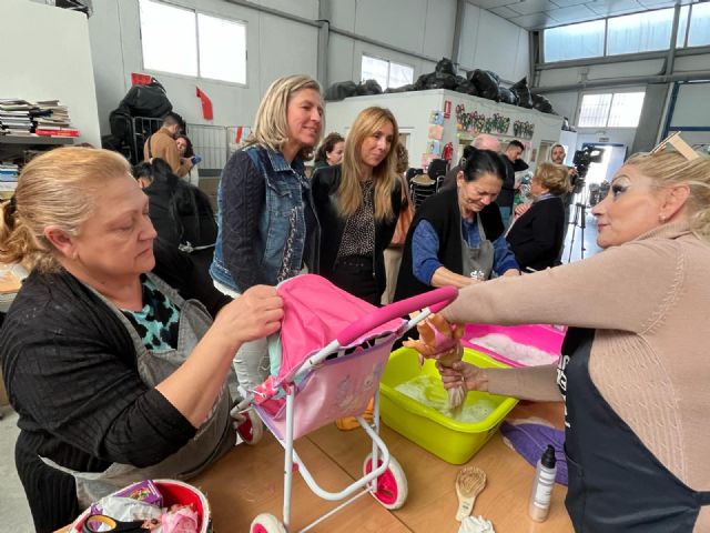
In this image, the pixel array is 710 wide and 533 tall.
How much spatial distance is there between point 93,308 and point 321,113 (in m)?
1.46

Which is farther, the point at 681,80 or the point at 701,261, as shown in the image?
the point at 681,80

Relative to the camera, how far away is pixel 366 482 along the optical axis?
904 mm

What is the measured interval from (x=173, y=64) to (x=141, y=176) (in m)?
4.44

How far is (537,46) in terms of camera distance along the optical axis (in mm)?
12375

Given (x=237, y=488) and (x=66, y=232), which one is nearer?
(x=66, y=232)

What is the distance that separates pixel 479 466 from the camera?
110cm

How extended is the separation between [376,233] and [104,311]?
63.3 inches

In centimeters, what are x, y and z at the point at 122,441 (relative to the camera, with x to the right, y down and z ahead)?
(-43, 33, 76)

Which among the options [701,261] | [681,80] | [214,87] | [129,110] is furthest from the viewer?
[681,80]

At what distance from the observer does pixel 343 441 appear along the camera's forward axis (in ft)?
3.87

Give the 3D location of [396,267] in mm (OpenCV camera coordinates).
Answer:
(324, 4, 3154)

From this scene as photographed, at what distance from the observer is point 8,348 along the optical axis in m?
0.78

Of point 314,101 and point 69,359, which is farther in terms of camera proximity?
point 314,101

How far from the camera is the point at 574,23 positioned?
11.4m

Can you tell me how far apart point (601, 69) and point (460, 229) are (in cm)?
1256

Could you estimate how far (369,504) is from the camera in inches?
38.7

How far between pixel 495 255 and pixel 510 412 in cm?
109

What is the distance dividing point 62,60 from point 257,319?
4355 millimetres

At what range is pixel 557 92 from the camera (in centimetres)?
1234

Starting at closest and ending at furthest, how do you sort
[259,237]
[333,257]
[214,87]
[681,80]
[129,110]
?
[259,237], [333,257], [129,110], [214,87], [681,80]

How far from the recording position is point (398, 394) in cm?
116

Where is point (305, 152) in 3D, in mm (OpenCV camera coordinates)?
(-252, -581, 2066)
